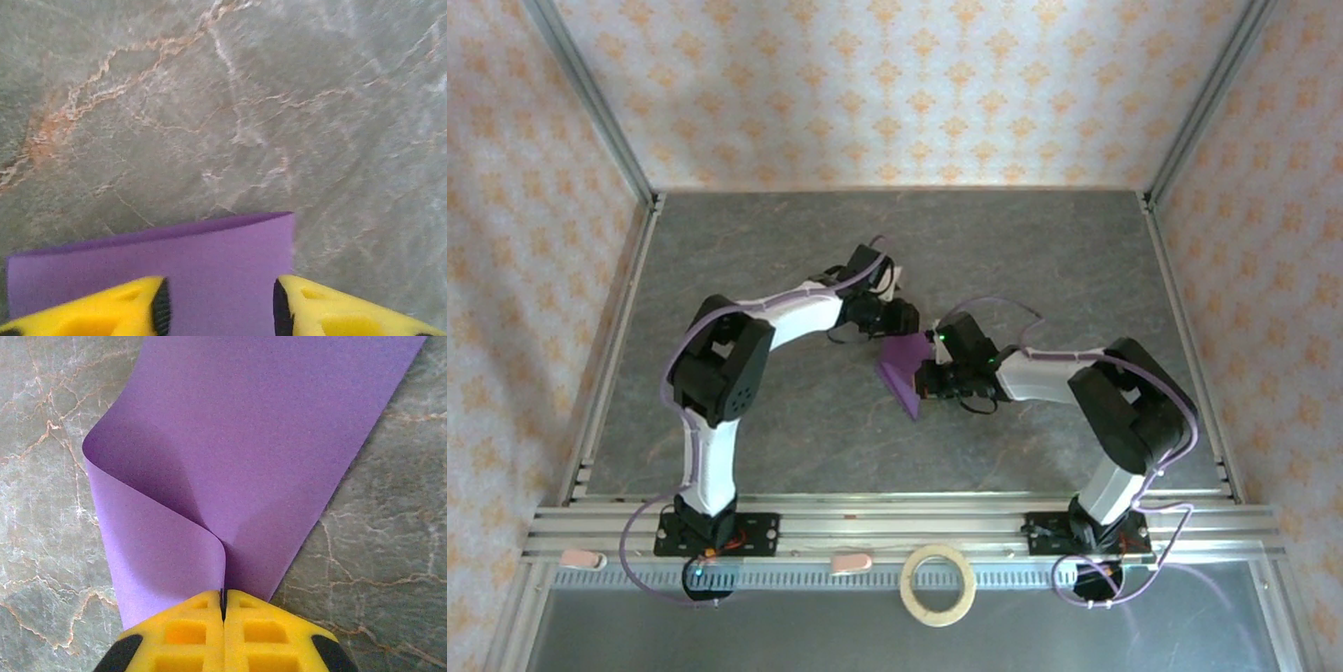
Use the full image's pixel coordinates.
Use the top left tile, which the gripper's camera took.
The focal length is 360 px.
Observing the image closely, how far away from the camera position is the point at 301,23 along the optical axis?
14.1 cm

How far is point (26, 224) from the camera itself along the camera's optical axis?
0.313ft

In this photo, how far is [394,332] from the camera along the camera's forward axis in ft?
0.210

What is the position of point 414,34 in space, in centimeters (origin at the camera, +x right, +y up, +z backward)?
(9.7, 6.8, -18.3)

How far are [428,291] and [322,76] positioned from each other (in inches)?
5.94

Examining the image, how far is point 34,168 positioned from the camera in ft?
0.312

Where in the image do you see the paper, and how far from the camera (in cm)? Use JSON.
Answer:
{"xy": [200, 253], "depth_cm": 12.5}

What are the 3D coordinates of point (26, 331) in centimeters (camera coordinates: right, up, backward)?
(-3.6, -3.0, -6.5)

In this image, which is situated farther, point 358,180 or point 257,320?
point 358,180

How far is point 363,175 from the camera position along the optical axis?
17.1cm

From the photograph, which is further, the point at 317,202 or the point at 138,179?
the point at 317,202

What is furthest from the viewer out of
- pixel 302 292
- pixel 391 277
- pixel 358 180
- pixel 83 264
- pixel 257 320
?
pixel 391 277

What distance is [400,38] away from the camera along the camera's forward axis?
6.96 inches

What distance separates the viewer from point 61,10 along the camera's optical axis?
9.5 centimetres

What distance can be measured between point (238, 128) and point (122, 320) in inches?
3.10

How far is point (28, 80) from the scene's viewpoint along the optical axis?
0.303ft

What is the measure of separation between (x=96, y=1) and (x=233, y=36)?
0.153 ft

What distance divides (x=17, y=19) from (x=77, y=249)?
0.064 metres
